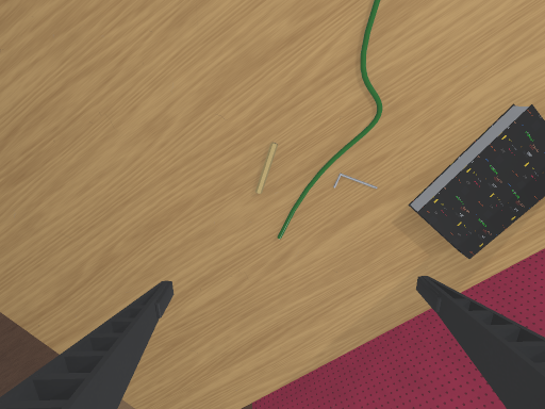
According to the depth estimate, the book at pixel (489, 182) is 35 cm from the camera.
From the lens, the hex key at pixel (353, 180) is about 37 cm away.
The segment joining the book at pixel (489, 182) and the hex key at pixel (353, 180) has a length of 17 cm.
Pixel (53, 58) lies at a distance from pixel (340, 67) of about 32 cm.
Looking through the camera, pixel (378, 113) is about 33 cm away.
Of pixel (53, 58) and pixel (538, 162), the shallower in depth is pixel (53, 58).
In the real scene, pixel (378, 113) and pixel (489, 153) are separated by 15 cm, point to point.
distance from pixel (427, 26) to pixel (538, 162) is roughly 22 cm
